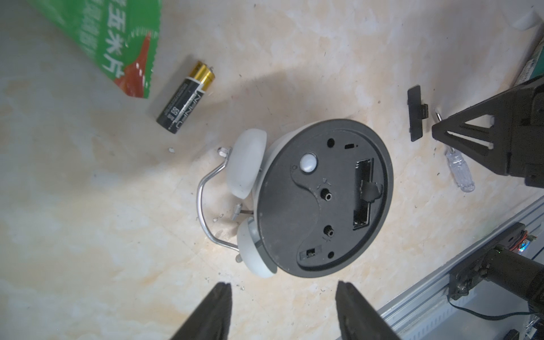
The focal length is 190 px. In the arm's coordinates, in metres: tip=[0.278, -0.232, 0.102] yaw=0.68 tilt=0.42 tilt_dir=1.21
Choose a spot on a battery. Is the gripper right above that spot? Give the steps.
Battery: at (193, 87)
Going straight down, the gripper lands at: (255, 238)
Offset right in the picture ≈ -0.031 m
Offset up in the picture ≈ 0.096 m
Picture right, in the arm's axes = (cos(yaw), sin(yaw)) = (cos(0.68), sin(0.68)) = (0.778, 0.629)
Picture up, in the arm's axes = (-sin(yaw), cos(yaw)) = (-0.629, 0.778)
Move = offset right × picture right + offset up × picture up = -0.031 × (0.778, 0.629) + 0.096 × (-0.629, 0.778) = (-0.085, 0.055) m
Goal = tip + move = (0.278, -0.232) + (-0.085, 0.055) = (0.193, -0.177) m
Distance to move = √((-0.085)² + 0.055²) = 0.101 m
Lined up (within 0.02 m)? 0.101 ≥ 0.02, so no
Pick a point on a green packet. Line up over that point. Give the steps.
Green packet: at (112, 27)
Going straight down, the gripper lands at: (255, 238)
Offset right in the picture ≈ -0.060 m
Offset up in the picture ≈ 0.112 m
Picture right, in the arm's axes = (cos(yaw), sin(yaw)) = (cos(0.68), sin(0.68)) = (0.778, 0.629)
Picture up, in the arm's axes = (-sin(yaw), cos(yaw)) = (-0.629, 0.778)
Move = offset right × picture right + offset up × picture up = -0.060 × (0.778, 0.629) + 0.112 × (-0.629, 0.778) = (-0.117, 0.049) m
Goal = tip + move = (0.278, -0.232) + (-0.117, 0.049) = (0.161, -0.183) m
Distance to move = √((-0.117)² + 0.049²) = 0.127 m
Lined up already (within 0.02 m)? 0.127 ≥ 0.02, so no
